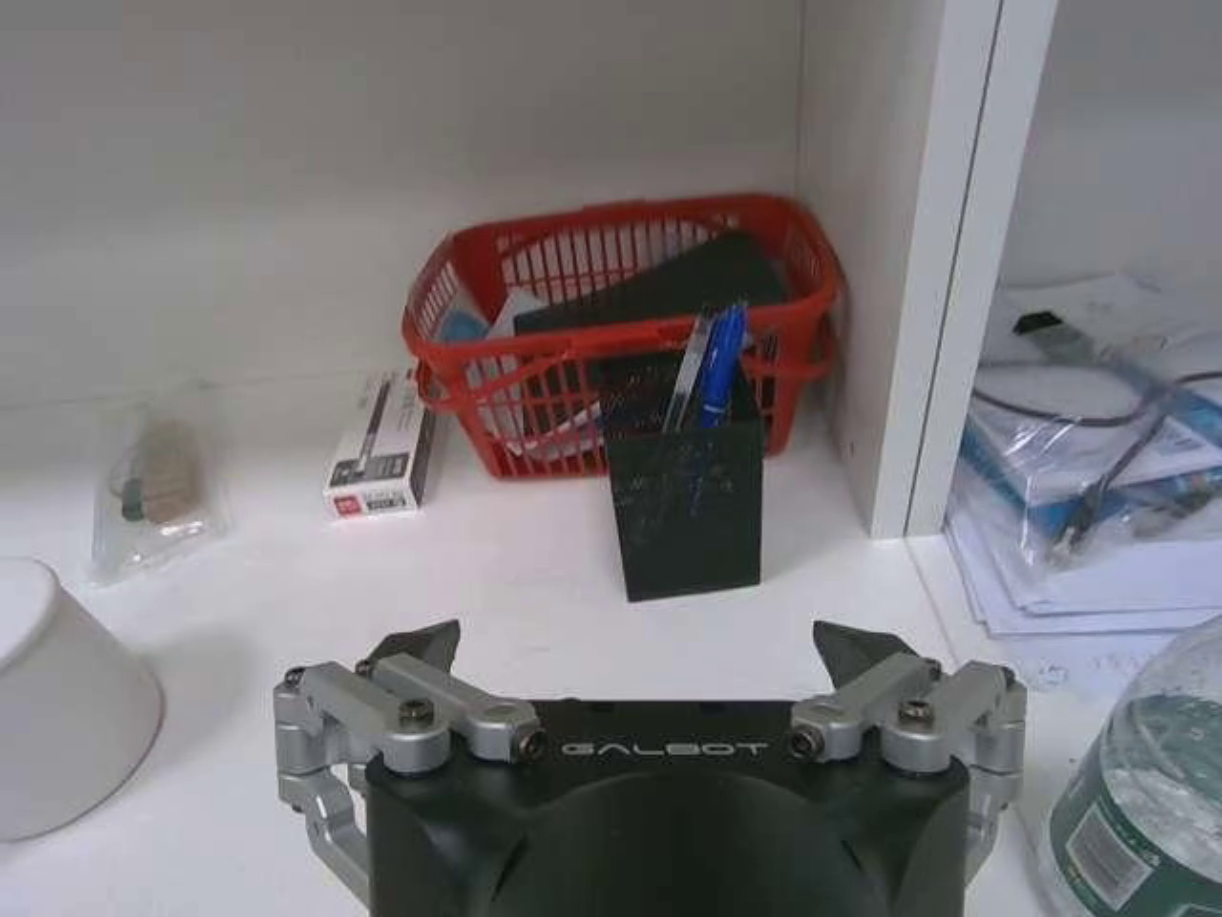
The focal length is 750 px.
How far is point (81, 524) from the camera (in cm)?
51.1
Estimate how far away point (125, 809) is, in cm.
33.9
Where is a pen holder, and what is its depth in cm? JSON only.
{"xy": [684, 488], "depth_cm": 35.0}
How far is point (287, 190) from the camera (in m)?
0.531
